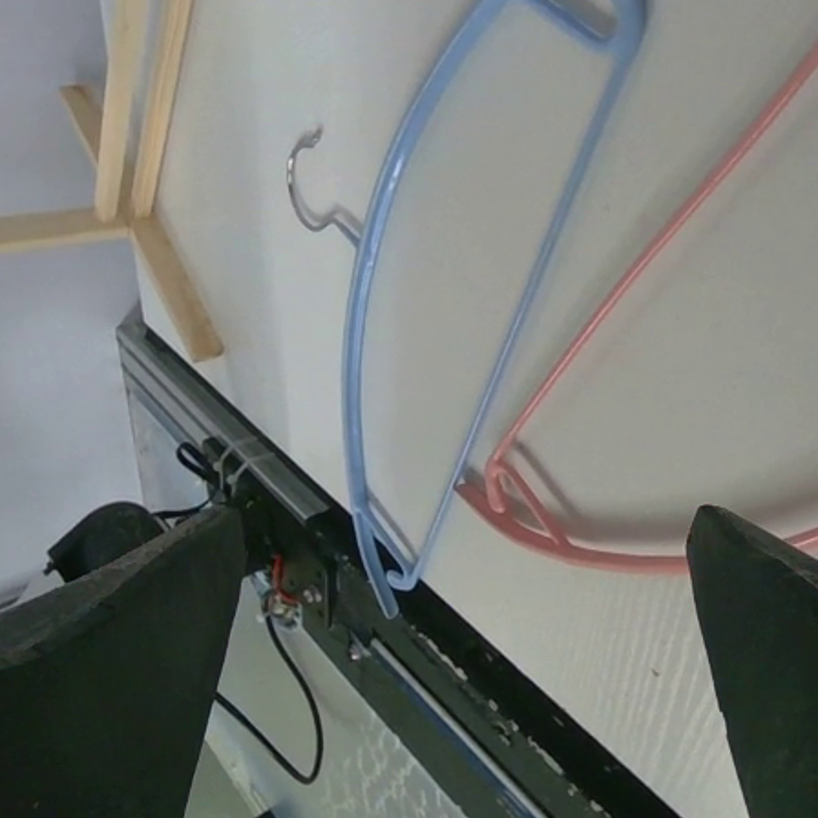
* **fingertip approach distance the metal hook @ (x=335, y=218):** 28.5 cm.
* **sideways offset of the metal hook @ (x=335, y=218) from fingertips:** Left: 7.5 cm.
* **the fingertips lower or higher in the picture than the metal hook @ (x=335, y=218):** Lower.
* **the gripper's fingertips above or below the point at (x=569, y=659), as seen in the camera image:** Above.
